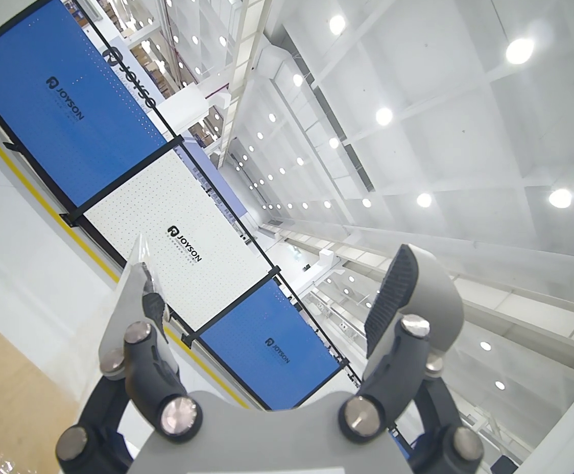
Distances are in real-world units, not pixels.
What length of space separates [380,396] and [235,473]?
3.6 cm

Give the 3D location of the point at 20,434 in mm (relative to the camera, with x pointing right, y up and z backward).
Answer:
(-352, -261, -278)

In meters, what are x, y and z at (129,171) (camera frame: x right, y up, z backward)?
(-1.335, 0.534, -2.017)

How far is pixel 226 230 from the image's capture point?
2271 mm

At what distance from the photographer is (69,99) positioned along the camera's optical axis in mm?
1842

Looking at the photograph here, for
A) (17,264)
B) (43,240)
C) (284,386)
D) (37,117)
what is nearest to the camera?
(17,264)

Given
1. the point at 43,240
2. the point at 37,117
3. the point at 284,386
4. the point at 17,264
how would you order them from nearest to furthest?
the point at 17,264, the point at 43,240, the point at 37,117, the point at 284,386

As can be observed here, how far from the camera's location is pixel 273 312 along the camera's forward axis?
2485 millimetres

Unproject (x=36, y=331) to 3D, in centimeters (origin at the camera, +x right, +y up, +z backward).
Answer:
(-115.3, -43.5, -104.0)

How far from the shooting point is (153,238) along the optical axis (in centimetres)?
211.6

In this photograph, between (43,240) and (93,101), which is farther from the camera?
(93,101)

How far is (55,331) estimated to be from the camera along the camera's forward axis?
1.14 m

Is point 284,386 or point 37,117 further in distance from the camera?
point 284,386

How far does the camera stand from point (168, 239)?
7.052ft

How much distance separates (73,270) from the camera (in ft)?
4.95

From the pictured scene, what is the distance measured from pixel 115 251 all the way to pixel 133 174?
2.162 ft

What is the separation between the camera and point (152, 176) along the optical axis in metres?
2.07

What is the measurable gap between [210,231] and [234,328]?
973mm

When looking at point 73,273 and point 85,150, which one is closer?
point 73,273

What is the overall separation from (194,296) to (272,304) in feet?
2.48

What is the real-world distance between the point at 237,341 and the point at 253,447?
2.62 meters

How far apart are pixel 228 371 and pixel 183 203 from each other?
168.0 centimetres

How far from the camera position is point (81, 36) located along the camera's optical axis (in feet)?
5.94
